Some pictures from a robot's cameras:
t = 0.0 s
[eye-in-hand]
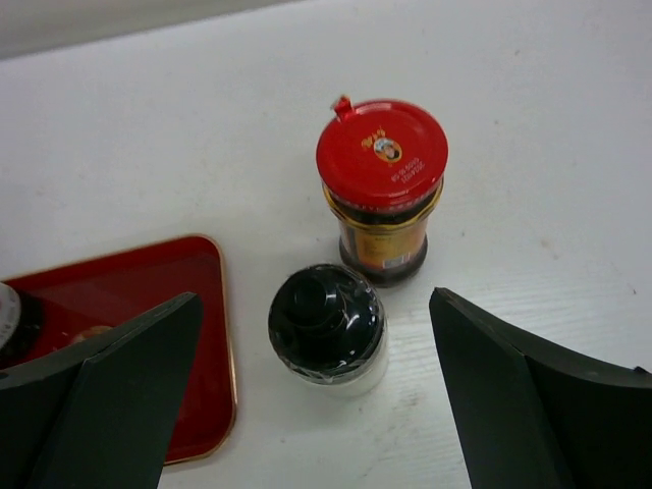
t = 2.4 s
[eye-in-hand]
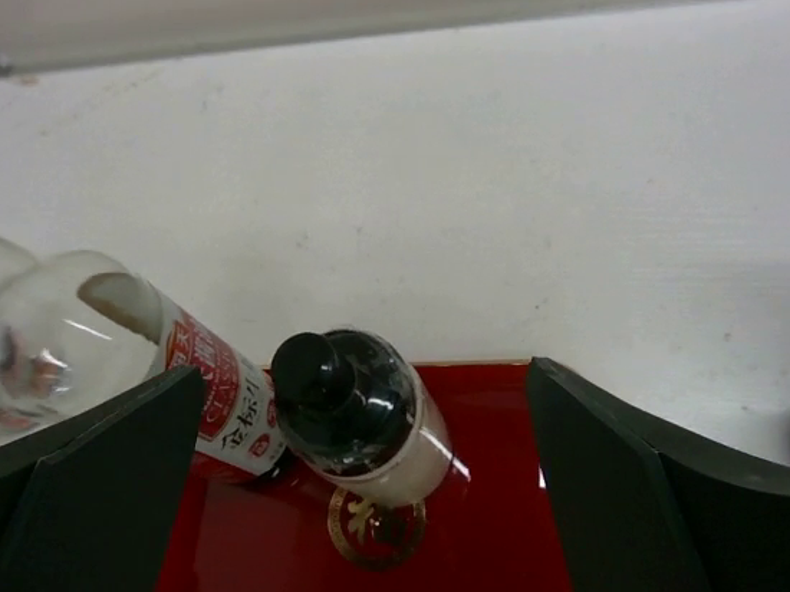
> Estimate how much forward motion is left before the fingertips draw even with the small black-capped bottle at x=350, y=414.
Roughly 2.4 centimetres.
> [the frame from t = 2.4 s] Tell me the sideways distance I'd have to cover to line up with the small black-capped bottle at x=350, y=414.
Best guess: 0.6 centimetres to the left.
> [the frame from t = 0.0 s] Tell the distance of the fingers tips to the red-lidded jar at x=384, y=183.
7.2 centimetres away.
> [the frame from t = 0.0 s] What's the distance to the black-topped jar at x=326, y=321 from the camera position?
17.1 centimetres from the camera.
